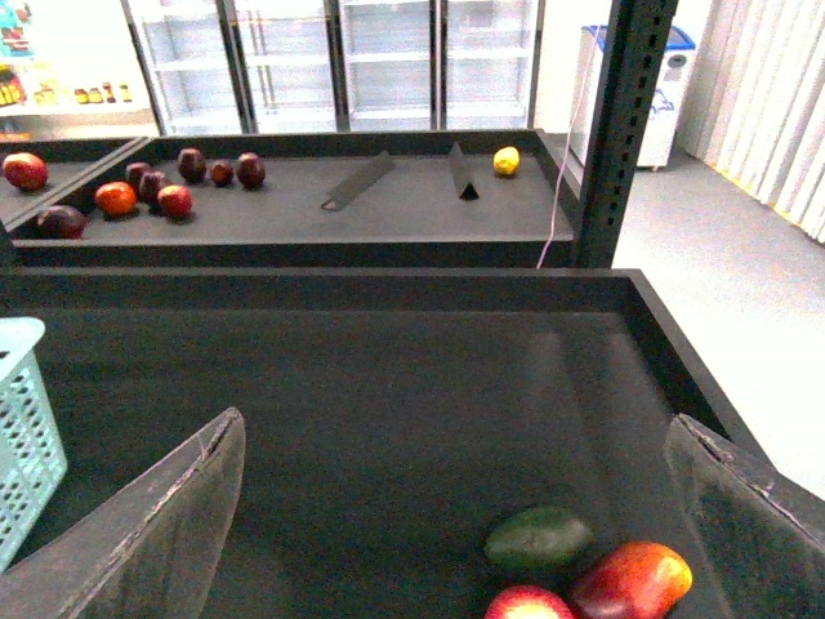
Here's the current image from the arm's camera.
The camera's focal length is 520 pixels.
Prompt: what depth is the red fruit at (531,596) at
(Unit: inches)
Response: about 15.6 inches

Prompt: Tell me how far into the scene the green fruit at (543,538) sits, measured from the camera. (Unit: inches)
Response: about 18.2 inches

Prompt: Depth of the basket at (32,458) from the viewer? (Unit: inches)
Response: about 19.7 inches

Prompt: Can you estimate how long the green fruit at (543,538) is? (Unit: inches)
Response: about 3.8 inches

